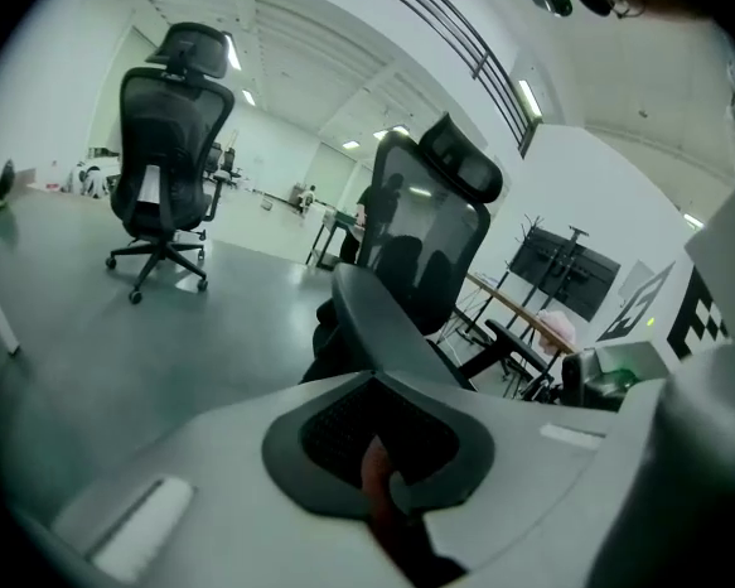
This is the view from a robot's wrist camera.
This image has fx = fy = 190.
Depth of the spot at pixel (373,213) from the viewer?
=> 0.44 metres
Depth of the spot at pixel (356,105) from the viewer?
=> 2.46 metres
Depth of the spot at pixel (266,205) from the viewer?
=> 4.00 metres
Depth of the spot at pixel (279,226) from the viewer?
=> 3.37 metres
